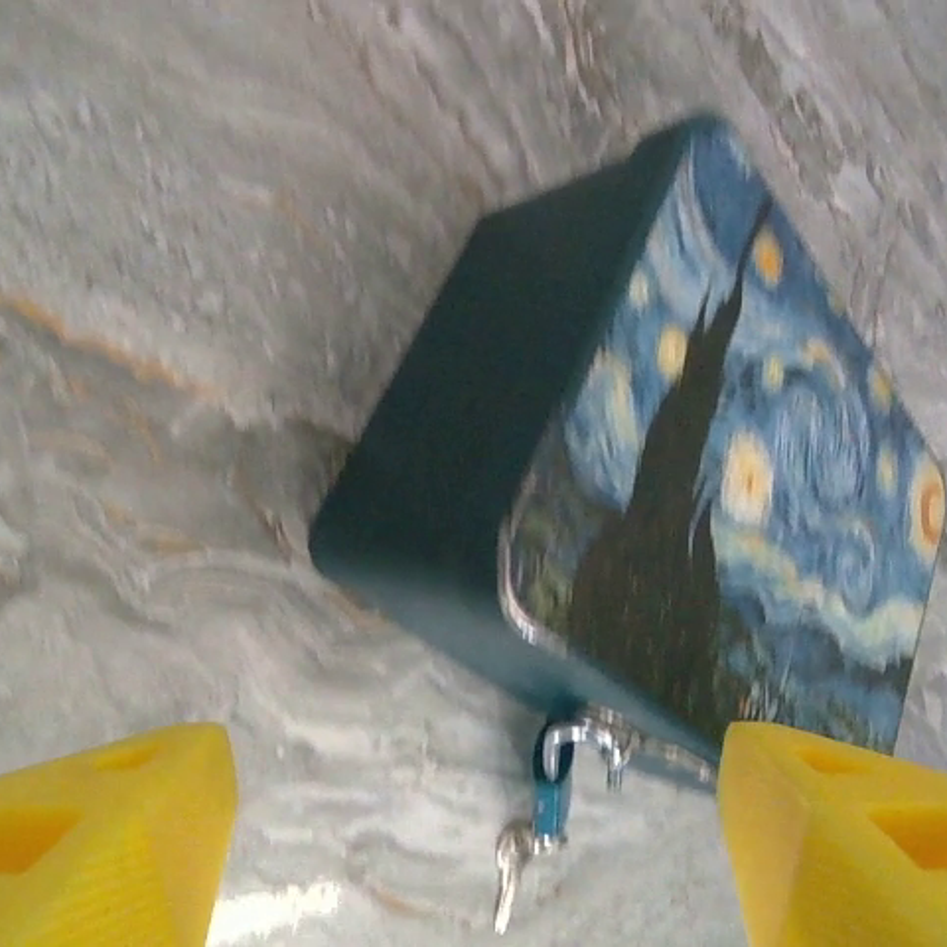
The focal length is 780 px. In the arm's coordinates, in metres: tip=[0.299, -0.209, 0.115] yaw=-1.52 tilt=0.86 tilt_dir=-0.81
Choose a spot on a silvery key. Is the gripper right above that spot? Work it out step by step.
Silvery key: pixel (509, 873)
Spot straight below the gripper: (173, 658)
Error right in the picture: about 0.103 m
Error up in the picture: about -0.076 m
Picture right, in the arm's axes = (cos(yaw), sin(yaw)) = (cos(-1.52), sin(-1.52)) = (0.051, -0.999)
Picture up, in the arm's axes = (-sin(yaw), cos(yaw)) = (0.999, 0.051)
Move = error right * picture right + error up * picture up = 0.103 * (0.051, -0.999) + (-0.076) * (0.999, 0.051) = (-0.071, -0.107) m
Target = tip + move = (0.299, -0.209) + (-0.071, -0.107) = (0.228, -0.316) m
Length of the move = sqrt((-0.071)^2 + (-0.107)^2) = 0.128 m
Lined up (within 0.02 m)? 0.128 >= 0.02, so no
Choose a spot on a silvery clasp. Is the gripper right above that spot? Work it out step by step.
Silvery clasp: pixel (598, 740)
Spot straight below the gripper: (173, 658)
Error right in the picture: about 0.097 m
Error up in the picture: about -0.027 m
Picture right, in the arm's axes = (cos(yaw), sin(yaw)) = (cos(-1.52), sin(-1.52)) = (0.051, -0.999)
Picture up, in the arm's axes = (-sin(yaw), cos(yaw)) = (0.999, 0.051)
Move = error right * picture right + error up * picture up = 0.097 * (0.051, -0.999) + (-0.027) * (0.999, 0.051) = (-0.022, -0.098) m
Target = tip + move = (0.299, -0.209) + (-0.022, -0.098) = (0.277, -0.307) m
Length of the move = sqrt((-0.022)^2 + (-0.098)^2) = 0.100 m
Lined up (within 0.02 m)? 0.100 >= 0.02, so no
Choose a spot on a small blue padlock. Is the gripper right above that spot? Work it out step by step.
Small blue padlock: pixel (557, 803)
Spot straight below the gripper: (173, 658)
Error right in the picture: about 0.104 m
Error up in the picture: about -0.050 m
Picture right, in the arm's axes = (cos(yaw), sin(yaw)) = (cos(-1.52), sin(-1.52)) = (0.051, -0.999)
Picture up, in the arm's axes = (-sin(yaw), cos(yaw)) = (0.999, 0.051)
Move = error right * picture right + error up * picture up = 0.104 * (0.051, -0.999) + (-0.050) * (0.999, 0.051) = (-0.045, -0.106) m
Target = tip + move = (0.299, -0.209) + (-0.045, -0.106) = (0.254, -0.315) m
Length of the move = sqrt((-0.045)^2 + (-0.106)^2) = 0.115 m
Lined up (within 0.02 m)? 0.115 >= 0.02, so no
